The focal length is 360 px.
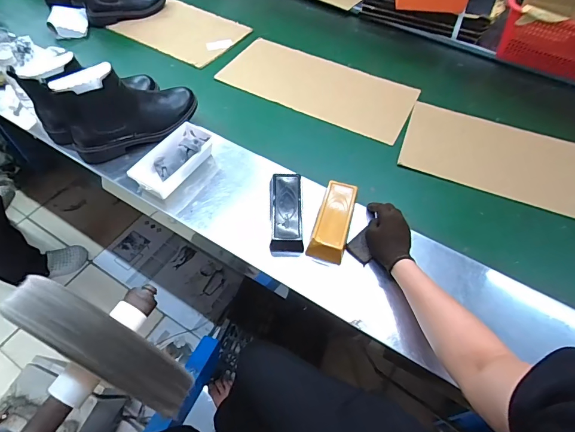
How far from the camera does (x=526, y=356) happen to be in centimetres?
57.3

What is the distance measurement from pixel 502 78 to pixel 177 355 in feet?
4.273

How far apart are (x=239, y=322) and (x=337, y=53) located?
2.787ft

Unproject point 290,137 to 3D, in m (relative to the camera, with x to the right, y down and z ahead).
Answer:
(0.009, -0.204, 0.937)

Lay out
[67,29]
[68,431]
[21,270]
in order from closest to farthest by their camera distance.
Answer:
[68,431] < [67,29] < [21,270]

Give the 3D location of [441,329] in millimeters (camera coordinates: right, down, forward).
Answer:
(214, 158, 499)

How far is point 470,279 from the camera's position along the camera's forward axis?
62.3 cm

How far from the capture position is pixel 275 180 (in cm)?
68.8

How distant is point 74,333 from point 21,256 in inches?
41.64

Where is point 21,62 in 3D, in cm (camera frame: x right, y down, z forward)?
(-65.7, -37.8, 88.4)

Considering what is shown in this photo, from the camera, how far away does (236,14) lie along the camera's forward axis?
122.2cm

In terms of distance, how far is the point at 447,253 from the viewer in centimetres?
65.0

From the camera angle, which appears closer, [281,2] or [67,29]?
[67,29]

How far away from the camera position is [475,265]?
635mm

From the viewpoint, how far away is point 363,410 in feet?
1.830

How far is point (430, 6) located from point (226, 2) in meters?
0.697

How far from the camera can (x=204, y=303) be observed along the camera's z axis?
53.08 inches

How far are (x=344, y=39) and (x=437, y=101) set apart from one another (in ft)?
1.078

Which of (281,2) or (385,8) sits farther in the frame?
(281,2)

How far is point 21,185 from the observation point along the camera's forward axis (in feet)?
5.239

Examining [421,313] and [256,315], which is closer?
[421,313]

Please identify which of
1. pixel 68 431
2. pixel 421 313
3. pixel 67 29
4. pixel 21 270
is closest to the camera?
pixel 421 313

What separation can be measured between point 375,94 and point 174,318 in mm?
1004
